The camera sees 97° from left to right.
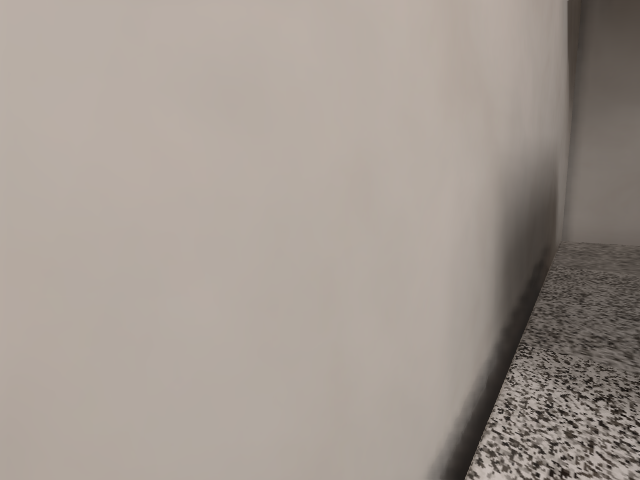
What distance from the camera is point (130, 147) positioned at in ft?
0.321

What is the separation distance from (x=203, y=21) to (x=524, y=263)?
2.686ft

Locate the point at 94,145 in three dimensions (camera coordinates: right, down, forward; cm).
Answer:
(-7.2, -3.0, 9.1)

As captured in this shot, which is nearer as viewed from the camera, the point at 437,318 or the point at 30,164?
the point at 30,164

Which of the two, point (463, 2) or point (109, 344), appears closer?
point (109, 344)

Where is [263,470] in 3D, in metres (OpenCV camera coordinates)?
(-0.030, 0.123, 0.152)

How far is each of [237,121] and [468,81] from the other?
314 mm

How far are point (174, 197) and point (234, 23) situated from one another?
7.9 centimetres

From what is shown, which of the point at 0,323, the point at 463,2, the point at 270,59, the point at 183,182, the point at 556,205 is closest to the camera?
the point at 0,323

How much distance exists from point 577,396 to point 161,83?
0.610 meters

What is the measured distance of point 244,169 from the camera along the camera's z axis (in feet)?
0.425

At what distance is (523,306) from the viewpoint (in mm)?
744

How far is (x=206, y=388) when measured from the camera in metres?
0.125

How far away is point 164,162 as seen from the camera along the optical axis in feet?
0.347

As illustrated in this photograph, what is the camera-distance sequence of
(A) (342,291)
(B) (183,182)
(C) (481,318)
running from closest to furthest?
(B) (183,182) → (A) (342,291) → (C) (481,318)

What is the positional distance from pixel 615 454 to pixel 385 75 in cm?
49.9

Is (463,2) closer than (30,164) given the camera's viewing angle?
No

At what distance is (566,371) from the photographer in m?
0.465

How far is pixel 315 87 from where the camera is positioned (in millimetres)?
157

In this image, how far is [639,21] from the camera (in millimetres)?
1118

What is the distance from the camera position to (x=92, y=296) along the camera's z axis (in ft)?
0.307

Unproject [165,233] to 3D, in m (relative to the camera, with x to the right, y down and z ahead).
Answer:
(-0.059, -0.002, 0.108)

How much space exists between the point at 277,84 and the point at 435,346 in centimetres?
30.4
